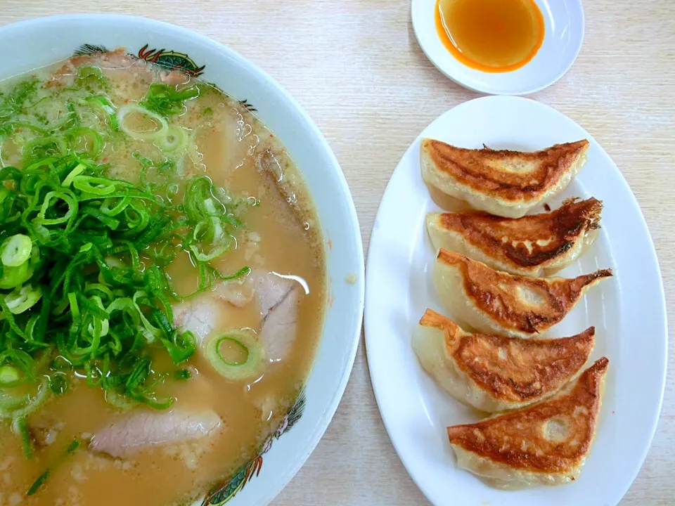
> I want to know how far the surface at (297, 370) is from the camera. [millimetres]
294 mm
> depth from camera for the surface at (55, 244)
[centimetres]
27.3 cm
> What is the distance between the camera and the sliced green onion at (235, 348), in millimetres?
299 mm
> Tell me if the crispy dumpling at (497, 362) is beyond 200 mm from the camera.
Yep
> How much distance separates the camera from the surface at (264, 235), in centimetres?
30.7 cm
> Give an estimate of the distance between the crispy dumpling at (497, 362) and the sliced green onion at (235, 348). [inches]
4.8 in
